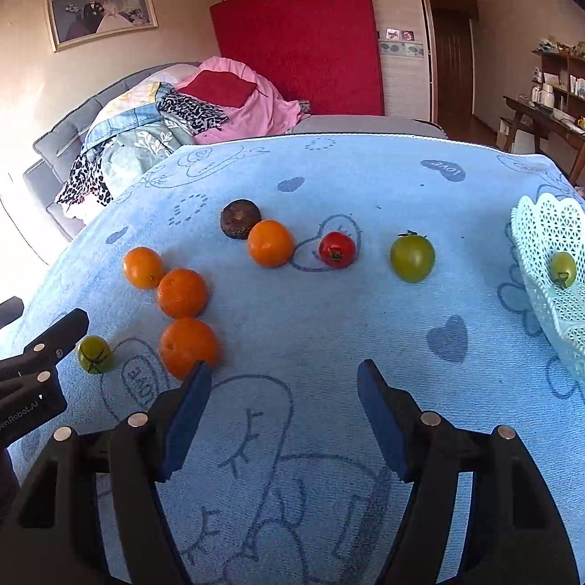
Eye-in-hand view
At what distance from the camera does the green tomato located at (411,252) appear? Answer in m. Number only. 0.18
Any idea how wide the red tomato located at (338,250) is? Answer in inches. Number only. 1
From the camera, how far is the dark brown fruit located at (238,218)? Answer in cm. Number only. 25
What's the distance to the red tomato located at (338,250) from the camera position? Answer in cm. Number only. 20
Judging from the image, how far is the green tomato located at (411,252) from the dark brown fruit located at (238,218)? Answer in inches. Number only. 6
